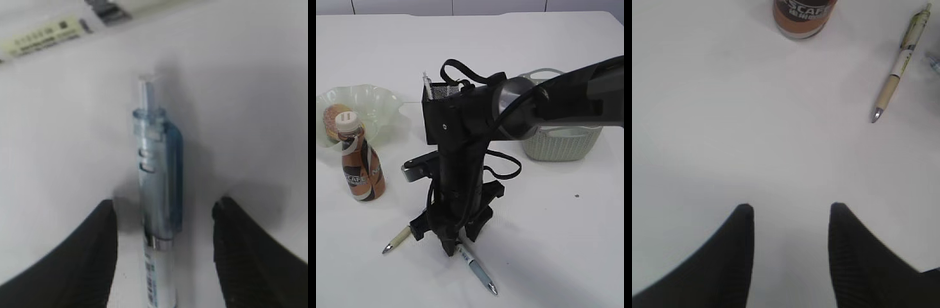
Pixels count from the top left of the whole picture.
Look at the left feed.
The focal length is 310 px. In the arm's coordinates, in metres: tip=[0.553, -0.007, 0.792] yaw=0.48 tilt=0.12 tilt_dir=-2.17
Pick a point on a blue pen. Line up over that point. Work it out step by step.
Blue pen: pixel (156, 212)
Spot straight below the gripper: (164, 207)
Error right in the image ≈ -0.002 m
Error up in the image ≈ 0.007 m
Image right, in the arm's axes = (cos(yaw), sin(yaw)) = (cos(0.48), sin(0.48)) = (0.887, 0.462)
Image up, in the arm's axes = (-sin(yaw), cos(yaw)) = (-0.462, 0.887)
Move = error right × image right + error up × image up = -0.002 × (0.887, 0.462) + 0.007 × (-0.462, 0.887) = (-0.005, 0.005) m
Target = tip + move = (0.553, -0.007) + (-0.005, 0.005) = (0.548, -0.002) m
Distance to move = √((-0.005)² + 0.005²) = 0.007 m
Lined up to begin with (within 0.02 m)? 0.007 < 0.02, so yes
